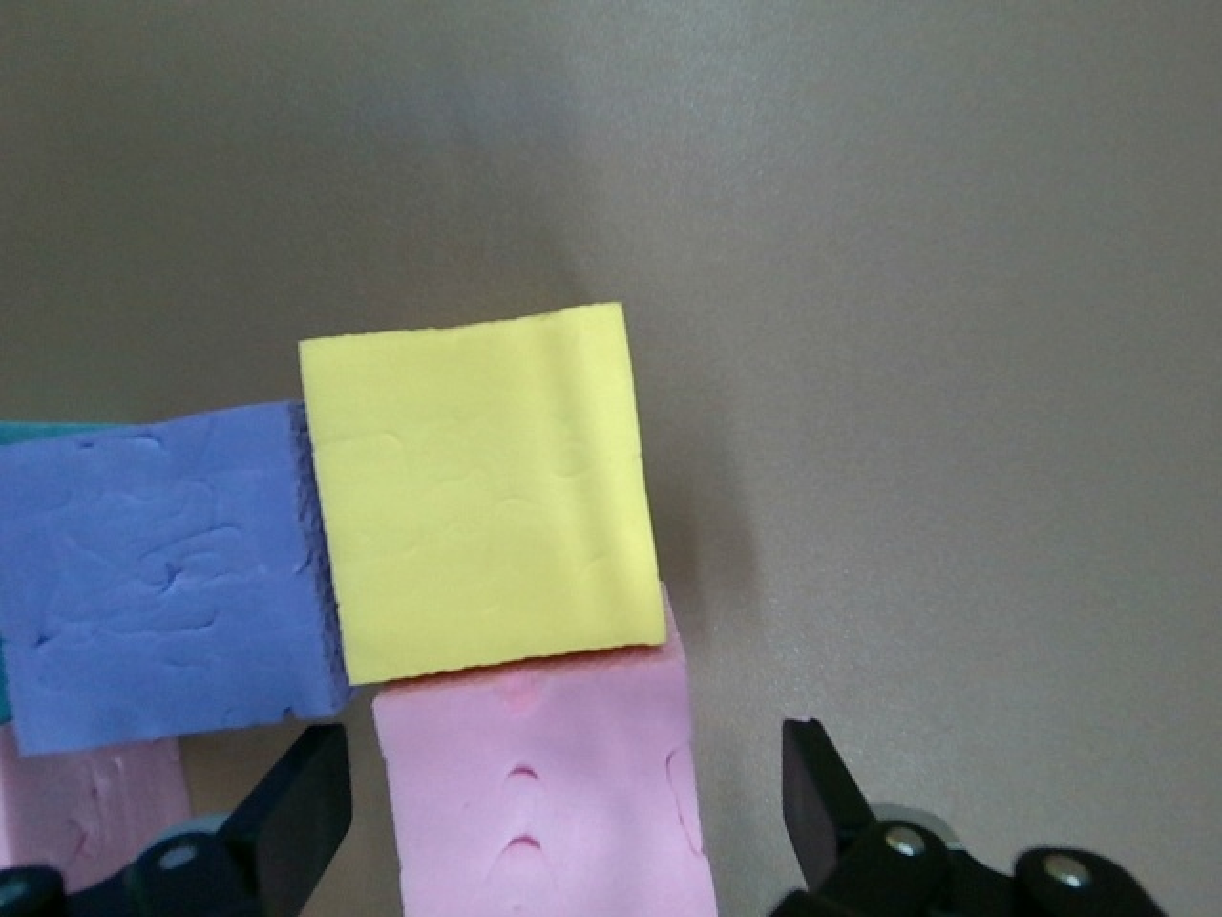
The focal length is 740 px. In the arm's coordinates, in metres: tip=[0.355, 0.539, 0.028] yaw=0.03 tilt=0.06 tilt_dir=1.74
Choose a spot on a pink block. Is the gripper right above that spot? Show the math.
Pink block: pixel (545, 778)
Where the gripper would land: (566, 730)
Offset right in the image ≈ -0.002 m
Offset up in the image ≈ 0.002 m
Image right, in the arm's axes = (cos(yaw), sin(yaw)) = (cos(0.03), sin(0.03)) = (1.000, 0.030)
Image up, in the arm's axes = (-sin(yaw), cos(yaw)) = (-0.030, 1.000)
Move = offset right * image right + offset up * image up = -0.002 * (1.000, 0.030) + 0.002 * (-0.030, 1.000) = (-0.002, 0.002) m
Target = tip + move = (0.355, 0.539) + (-0.002, 0.002) = (0.353, 0.541) m
Distance to move = sqrt((-0.002)^2 + 0.002^2) = 0.003 m
Lined up (within 0.02 m)? 0.003 < 0.02, so yes
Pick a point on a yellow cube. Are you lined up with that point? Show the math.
Yellow cube: pixel (482, 482)
Where the gripper would land: (566, 730)
Offset right in the image ≈ -0.012 m
Offset up in the image ≈ 0.057 m
Image right, in the arm's axes = (cos(yaw), sin(yaw)) = (cos(0.03), sin(0.03)) = (1.000, 0.030)
Image up, in the arm's axes = (-sin(yaw), cos(yaw)) = (-0.030, 1.000)
Move = offset right * image right + offset up * image up = -0.012 * (1.000, 0.030) + 0.057 * (-0.030, 1.000) = (-0.014, 0.057) m
Target = tip + move = (0.355, 0.539) + (-0.014, 0.057) = (0.341, 0.596) m
Distance to move = sqrt((-0.014)^2 + 0.057^2) = 0.059 m
Lined up (within 0.02 m)? 0.059 >= 0.02, so no
